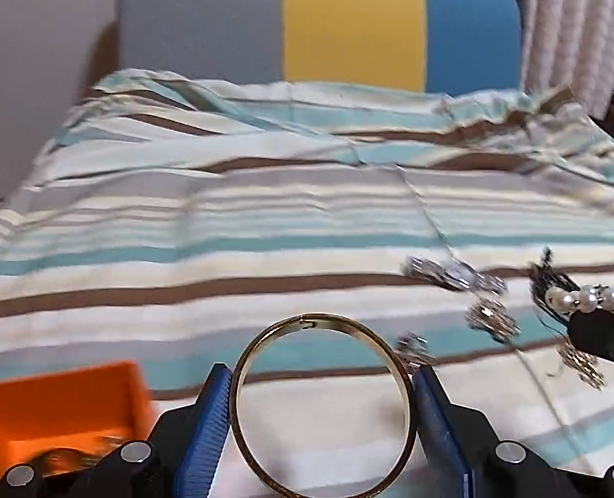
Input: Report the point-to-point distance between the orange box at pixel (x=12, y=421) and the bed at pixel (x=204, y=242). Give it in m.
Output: 0.213
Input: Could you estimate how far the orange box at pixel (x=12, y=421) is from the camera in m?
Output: 0.161
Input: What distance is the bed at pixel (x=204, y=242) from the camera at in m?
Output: 0.338
